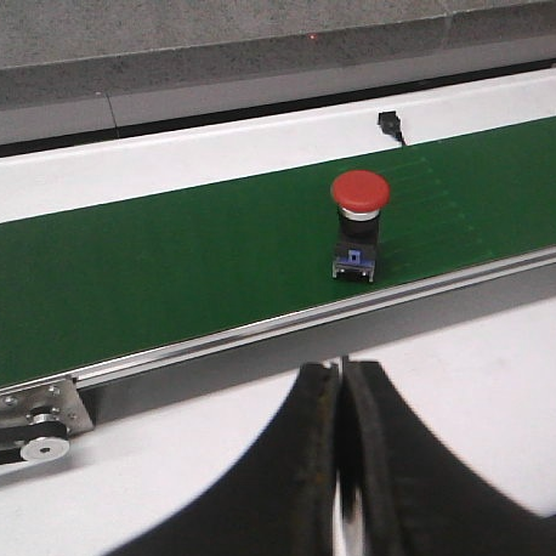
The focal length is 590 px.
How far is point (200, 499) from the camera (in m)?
0.070
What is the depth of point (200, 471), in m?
0.399
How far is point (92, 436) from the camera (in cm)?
41.4
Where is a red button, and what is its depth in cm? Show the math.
Position in the image: (362, 191)
Edges: (332, 191), (389, 191)
Size in the image = 389 - 332 = 57 px
Real size ≈ 3.7 cm
Distance = focal length * real size / size in the image = 590 * 3.7 / 57 = 38.3 cm
